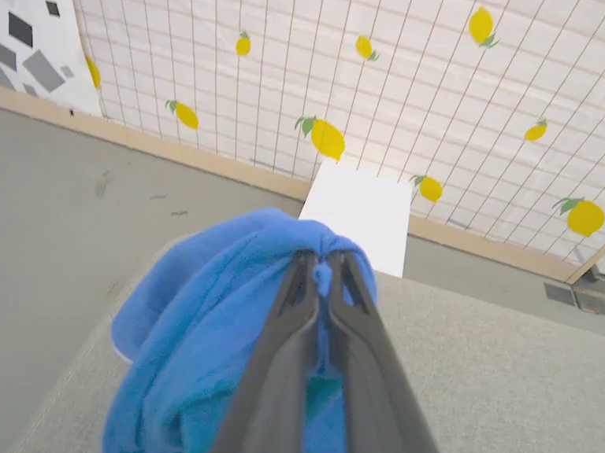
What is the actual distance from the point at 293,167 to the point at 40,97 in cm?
69.3

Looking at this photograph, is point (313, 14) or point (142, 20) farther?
point (142, 20)

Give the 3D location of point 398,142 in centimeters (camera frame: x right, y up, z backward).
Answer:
(20.3, 18.0, -83.0)

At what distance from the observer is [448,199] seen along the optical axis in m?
0.891

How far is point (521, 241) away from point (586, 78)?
393 millimetres

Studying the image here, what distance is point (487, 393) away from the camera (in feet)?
1.129

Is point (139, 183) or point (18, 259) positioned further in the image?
point (139, 183)

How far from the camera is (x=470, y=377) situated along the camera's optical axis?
353 millimetres

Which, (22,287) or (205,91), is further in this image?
(205,91)

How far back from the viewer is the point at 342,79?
0.767m

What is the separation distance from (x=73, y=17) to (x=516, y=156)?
3.174 feet

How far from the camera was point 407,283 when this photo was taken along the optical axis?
43.2 centimetres

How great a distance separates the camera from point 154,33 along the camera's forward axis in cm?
80.3

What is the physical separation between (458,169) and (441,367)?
0.579 m

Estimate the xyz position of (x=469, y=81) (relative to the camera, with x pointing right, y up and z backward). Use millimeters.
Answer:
(304, 267, -708)

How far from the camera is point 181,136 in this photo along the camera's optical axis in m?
0.976

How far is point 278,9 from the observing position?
710 millimetres

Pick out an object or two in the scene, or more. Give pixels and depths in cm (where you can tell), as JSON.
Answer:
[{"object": "lemon-patterned grid screen", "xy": [434, 79], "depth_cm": 72.4}, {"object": "blue garment", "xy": [183, 354]}]
